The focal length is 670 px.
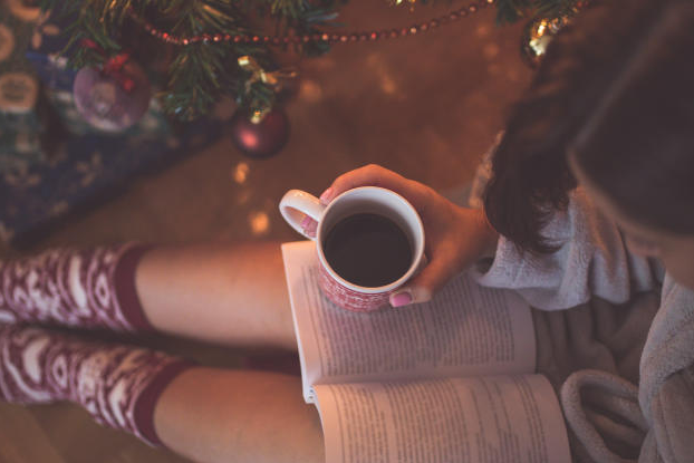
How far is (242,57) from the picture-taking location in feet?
2.43

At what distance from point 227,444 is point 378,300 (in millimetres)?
292

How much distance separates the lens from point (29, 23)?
3.11 feet

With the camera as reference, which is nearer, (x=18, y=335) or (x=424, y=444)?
(x=424, y=444)

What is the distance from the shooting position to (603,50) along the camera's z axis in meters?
0.40

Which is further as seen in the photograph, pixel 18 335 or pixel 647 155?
pixel 18 335

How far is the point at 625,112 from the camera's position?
0.38 m

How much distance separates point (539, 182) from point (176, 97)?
414 millimetres

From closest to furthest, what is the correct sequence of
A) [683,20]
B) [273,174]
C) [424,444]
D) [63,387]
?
[683,20] < [424,444] < [63,387] < [273,174]

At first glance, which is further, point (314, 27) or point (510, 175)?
point (314, 27)

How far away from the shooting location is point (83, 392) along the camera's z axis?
0.89 meters

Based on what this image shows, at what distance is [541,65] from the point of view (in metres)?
0.51

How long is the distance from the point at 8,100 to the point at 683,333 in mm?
893

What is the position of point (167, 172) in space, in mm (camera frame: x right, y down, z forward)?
(-296, -98, 1095)

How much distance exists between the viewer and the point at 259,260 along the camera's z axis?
0.82m

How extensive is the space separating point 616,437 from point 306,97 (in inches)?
27.6

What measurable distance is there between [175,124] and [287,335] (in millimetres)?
397

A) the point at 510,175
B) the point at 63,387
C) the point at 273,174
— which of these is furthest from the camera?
the point at 273,174

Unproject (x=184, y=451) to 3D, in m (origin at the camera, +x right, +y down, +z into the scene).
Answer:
(-0.20, 0.27, 0.81)

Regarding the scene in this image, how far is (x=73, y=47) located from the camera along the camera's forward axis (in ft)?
2.80

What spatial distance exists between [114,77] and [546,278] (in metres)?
0.56

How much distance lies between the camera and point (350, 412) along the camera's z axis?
67cm

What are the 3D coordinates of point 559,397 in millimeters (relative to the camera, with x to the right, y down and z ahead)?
(227, 178, 718)
